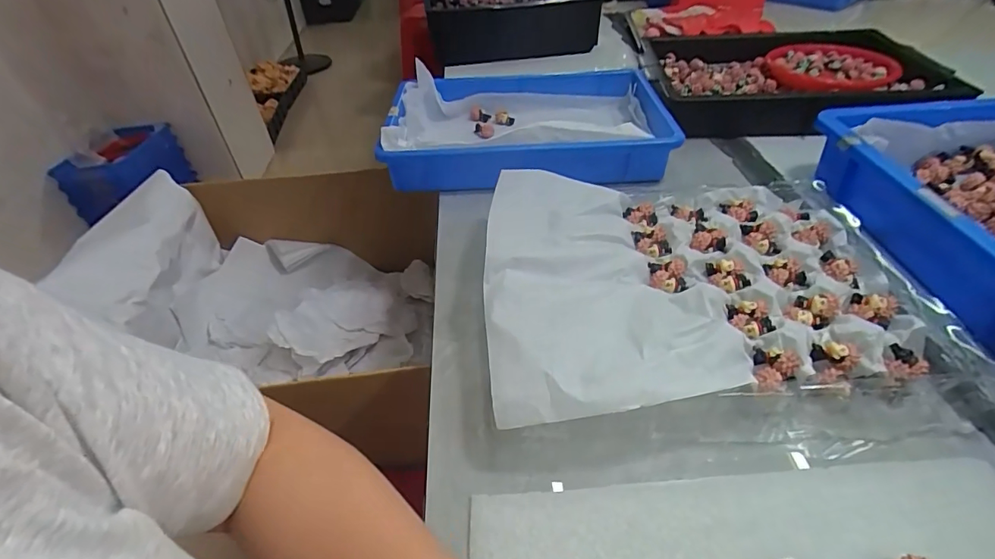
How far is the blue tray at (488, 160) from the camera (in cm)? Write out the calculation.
Endpoints: (373, 150), (684, 135)
Physical size ≈ 42.9 cm
Size in pixels = √((684 - 373)² + (150 - 135)²) = 311 px
Focal length ≈ 480 px
Depth = focal length × physical size / size in pixels = 480 × 42.9 / 311 = 66.2 cm
